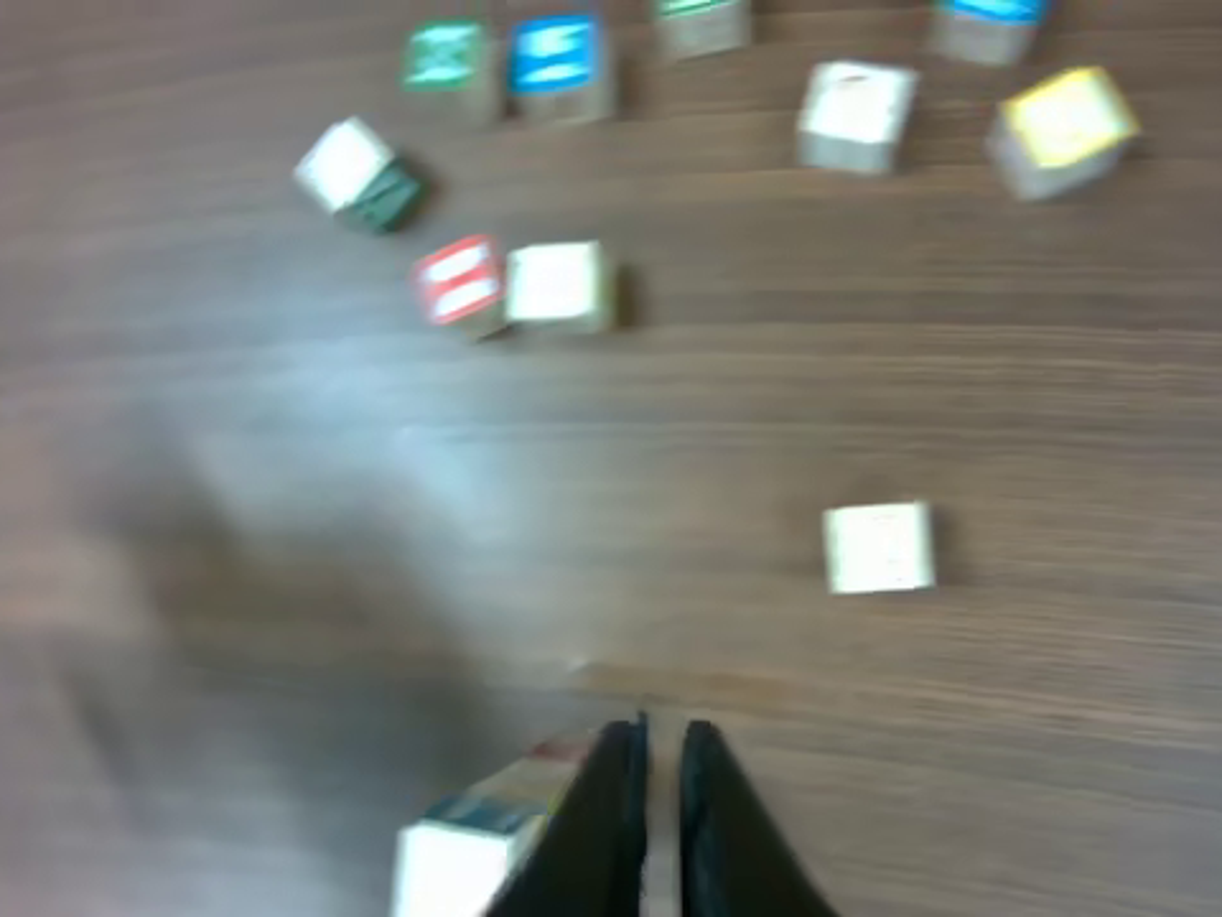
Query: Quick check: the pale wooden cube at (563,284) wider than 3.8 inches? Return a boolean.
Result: false
